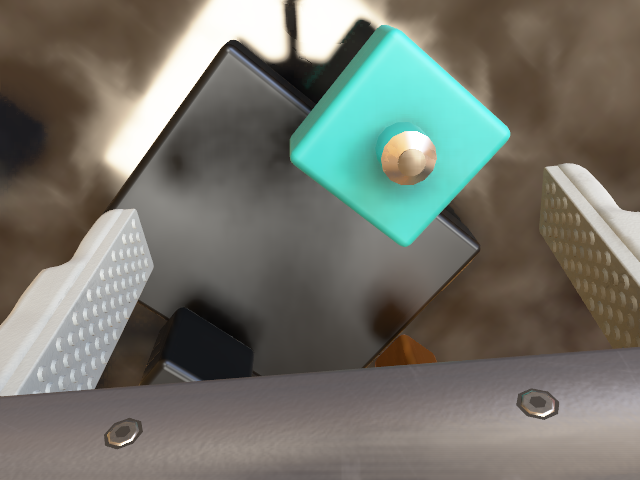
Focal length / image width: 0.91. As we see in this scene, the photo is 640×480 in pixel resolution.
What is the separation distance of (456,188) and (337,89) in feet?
0.158

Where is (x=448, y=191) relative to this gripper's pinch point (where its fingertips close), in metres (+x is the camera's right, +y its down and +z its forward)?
(0.035, -0.009, 0.019)

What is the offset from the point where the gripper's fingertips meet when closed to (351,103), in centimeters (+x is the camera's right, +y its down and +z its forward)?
(0.4, -3.4, 0.7)

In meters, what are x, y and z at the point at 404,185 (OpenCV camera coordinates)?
(0.026, -0.017, 0.181)

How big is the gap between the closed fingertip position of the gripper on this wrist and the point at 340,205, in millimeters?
47

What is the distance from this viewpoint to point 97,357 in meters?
0.130

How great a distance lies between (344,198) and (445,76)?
0.154ft

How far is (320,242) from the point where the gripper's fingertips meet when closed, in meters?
0.053

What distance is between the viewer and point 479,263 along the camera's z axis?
247 mm

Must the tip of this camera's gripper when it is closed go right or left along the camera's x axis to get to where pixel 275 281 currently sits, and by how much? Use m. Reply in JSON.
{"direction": "left", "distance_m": 0.022}

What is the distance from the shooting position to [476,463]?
0.205ft

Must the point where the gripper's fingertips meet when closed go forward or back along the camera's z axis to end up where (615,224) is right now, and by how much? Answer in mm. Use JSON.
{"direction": "back", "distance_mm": 40}

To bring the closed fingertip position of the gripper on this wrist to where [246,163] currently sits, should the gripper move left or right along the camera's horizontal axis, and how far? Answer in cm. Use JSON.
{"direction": "left", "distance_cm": 3.1}

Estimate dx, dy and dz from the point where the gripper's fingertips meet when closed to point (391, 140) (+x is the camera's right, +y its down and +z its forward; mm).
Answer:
(15, -22, -1)

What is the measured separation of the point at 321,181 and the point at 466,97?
5.0cm

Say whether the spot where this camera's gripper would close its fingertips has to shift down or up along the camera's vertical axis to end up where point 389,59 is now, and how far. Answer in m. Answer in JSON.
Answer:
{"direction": "up", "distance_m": 0.046}

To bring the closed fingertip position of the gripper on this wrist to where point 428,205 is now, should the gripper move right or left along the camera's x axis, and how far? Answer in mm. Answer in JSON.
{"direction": "right", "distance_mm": 29}

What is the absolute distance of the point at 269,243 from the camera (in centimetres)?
21.5

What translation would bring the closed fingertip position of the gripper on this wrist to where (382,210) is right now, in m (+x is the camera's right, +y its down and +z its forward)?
(0.015, -0.003, 0.021)

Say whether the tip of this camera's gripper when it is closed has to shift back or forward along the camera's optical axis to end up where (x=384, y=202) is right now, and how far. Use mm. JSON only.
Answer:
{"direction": "forward", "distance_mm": 20}
